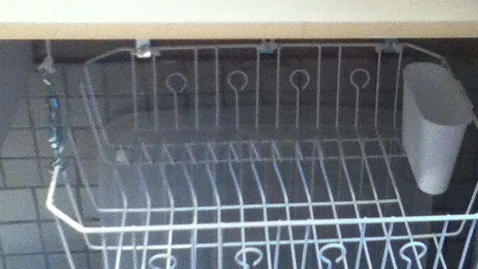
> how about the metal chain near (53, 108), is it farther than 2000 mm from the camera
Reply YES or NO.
NO.
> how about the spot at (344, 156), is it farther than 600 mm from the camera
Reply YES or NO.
YES.
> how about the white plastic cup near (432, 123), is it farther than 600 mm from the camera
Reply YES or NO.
YES.
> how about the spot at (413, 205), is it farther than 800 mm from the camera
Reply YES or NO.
YES.
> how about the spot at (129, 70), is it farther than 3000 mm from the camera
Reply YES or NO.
NO.
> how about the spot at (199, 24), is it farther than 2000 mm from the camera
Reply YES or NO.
NO.
